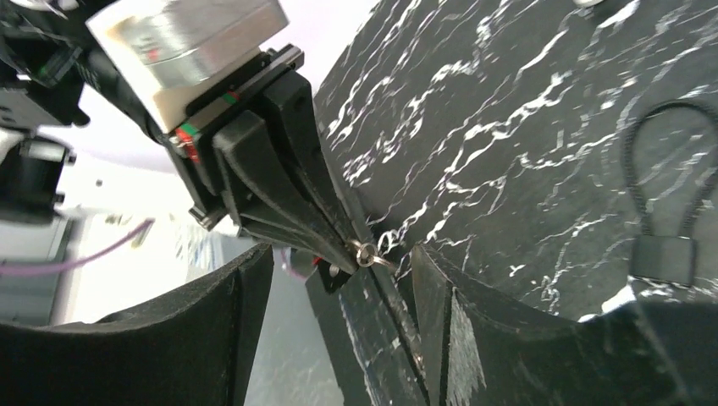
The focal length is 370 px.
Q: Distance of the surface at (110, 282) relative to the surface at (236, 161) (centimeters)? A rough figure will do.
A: That's roughly 199 cm.
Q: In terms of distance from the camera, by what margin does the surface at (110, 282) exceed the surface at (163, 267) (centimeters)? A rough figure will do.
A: About 78 cm.
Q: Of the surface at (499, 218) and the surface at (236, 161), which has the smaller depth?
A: That's the surface at (236, 161).
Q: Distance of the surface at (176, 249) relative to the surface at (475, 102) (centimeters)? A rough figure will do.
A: approx 85 cm
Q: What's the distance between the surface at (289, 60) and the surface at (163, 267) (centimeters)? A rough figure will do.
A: I get 95 cm.
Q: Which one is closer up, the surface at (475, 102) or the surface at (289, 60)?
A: Looks like the surface at (289, 60).
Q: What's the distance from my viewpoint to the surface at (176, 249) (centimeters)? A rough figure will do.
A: Maybe 96 cm.
